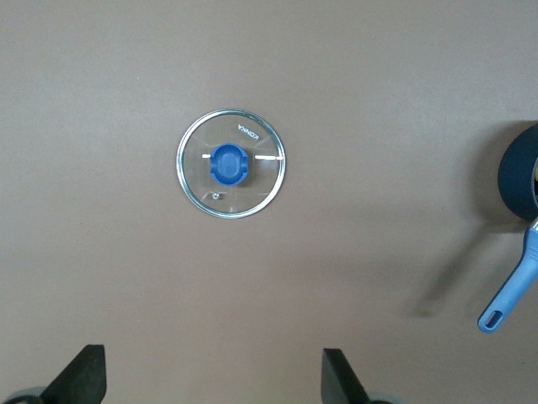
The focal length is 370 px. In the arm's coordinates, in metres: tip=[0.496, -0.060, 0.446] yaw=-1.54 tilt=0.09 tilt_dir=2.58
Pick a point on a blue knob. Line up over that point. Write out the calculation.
Blue knob: at (229, 157)
Where the gripper would land: (244, 224)
Offset right in the image ≈ -0.019 m
Offset up in the image ≈ 0.107 m
Image right, in the arm's axes = (cos(yaw), sin(yaw)) = (cos(-1.54), sin(-1.54)) = (0.031, -1.000)
Image up, in the arm's axes = (-sin(yaw), cos(yaw)) = (1.000, 0.031)
Move = offset right · image right + offset up · image up = -0.019 · (0.031, -1.000) + 0.107 · (1.000, 0.031) = (0.106, 0.022) m
New position = tip + move = (0.496, -0.060) + (0.106, 0.022) = (0.602, -0.038) m
Distance to move = √(0.106² + 0.022²) = 0.108 m
Lined up before moving (within 0.02 m)? 0.108 ≥ 0.02, so no
